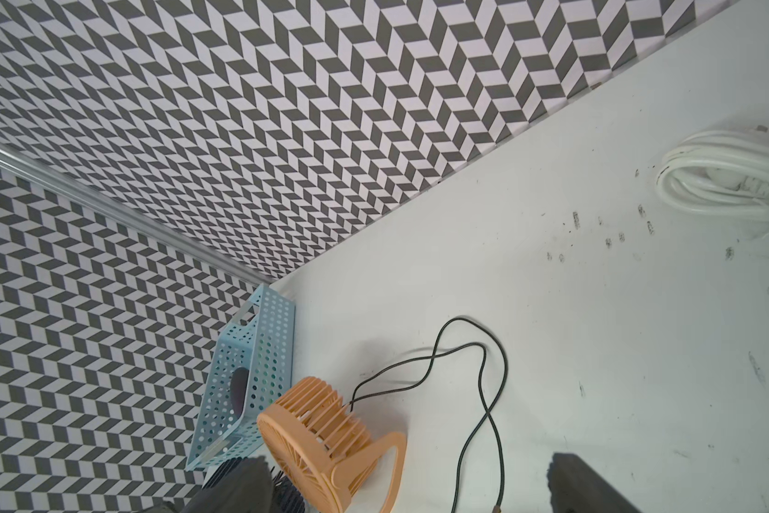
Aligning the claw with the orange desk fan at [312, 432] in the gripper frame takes 7.2cm left and 15.5cm down.
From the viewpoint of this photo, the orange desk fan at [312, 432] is 29.0cm away.
